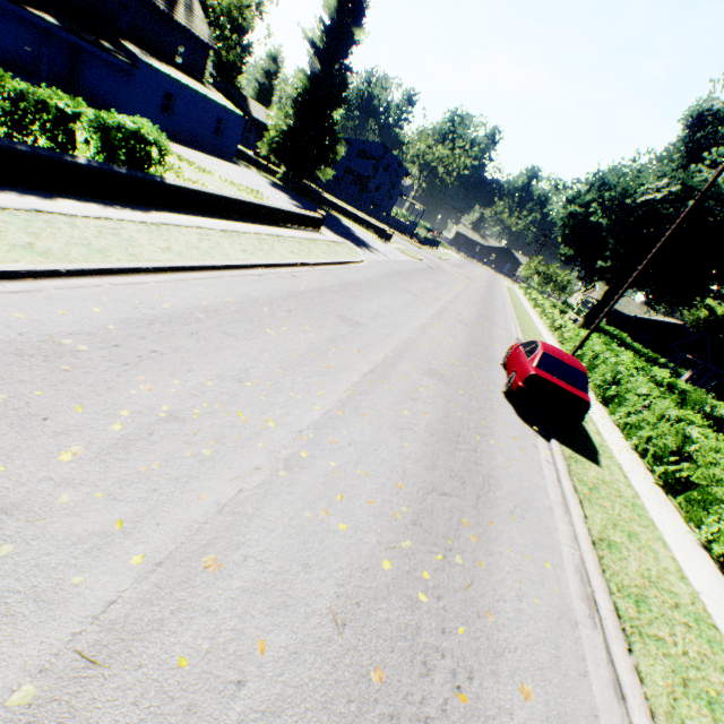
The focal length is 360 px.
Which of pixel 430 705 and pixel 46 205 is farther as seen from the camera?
pixel 46 205

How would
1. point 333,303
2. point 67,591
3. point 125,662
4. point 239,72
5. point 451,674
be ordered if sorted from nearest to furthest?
point 125,662, point 67,591, point 451,674, point 333,303, point 239,72

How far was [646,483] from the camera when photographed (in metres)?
9.12

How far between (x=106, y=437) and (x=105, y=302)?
282 centimetres

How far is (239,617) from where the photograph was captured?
2.75 meters

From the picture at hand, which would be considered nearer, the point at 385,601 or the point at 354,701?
the point at 354,701

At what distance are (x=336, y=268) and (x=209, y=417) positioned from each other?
10.8m

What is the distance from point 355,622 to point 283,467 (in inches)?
67.9

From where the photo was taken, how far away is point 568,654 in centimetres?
384

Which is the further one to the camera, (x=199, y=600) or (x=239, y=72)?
(x=239, y=72)

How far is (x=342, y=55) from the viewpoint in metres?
28.7

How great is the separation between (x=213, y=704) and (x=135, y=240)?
795 cm

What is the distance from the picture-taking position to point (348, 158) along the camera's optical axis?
50.0m

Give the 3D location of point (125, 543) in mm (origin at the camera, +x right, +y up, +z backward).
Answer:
(-1843, -1412, -2814)

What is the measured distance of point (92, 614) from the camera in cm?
238

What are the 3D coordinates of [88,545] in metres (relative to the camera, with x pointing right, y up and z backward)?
(-2.03, -1.37, -2.69)

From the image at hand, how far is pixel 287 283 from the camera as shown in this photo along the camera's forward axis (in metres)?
10.0

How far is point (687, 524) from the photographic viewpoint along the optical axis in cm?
799

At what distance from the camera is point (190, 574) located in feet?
9.32

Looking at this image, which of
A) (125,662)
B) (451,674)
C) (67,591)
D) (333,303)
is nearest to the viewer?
(125,662)

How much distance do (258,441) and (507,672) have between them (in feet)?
11.1

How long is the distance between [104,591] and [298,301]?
7321 mm

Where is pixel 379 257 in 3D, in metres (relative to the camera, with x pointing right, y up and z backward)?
(1.06, 6.30, -21.80)
